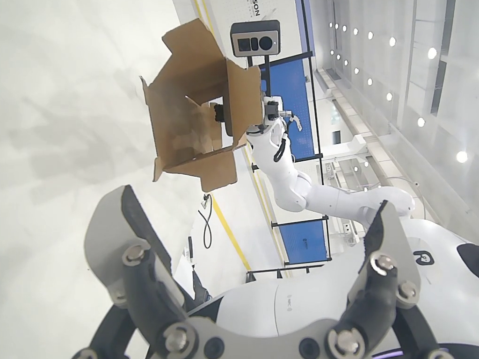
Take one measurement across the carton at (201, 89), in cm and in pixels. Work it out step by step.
Actual size ≈ 13.0 cm
Endpoints: (193, 20), (214, 188)
Size in pixels = sqrt((214 - 193)^2 + (188 - 20)^2) = 169 px
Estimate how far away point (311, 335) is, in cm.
6.0
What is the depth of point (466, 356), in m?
0.324
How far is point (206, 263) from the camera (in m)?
1.850
